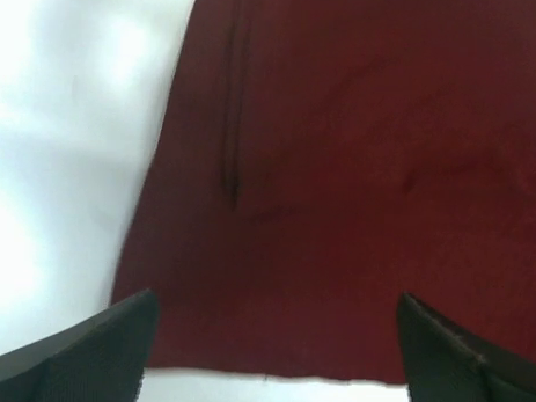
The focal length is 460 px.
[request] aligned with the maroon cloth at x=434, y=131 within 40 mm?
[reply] No.
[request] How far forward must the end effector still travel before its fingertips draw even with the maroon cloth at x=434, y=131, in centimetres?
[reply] 13.8
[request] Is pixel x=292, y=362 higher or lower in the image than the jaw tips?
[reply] Lower.
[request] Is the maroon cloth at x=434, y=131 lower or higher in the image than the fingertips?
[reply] Higher.
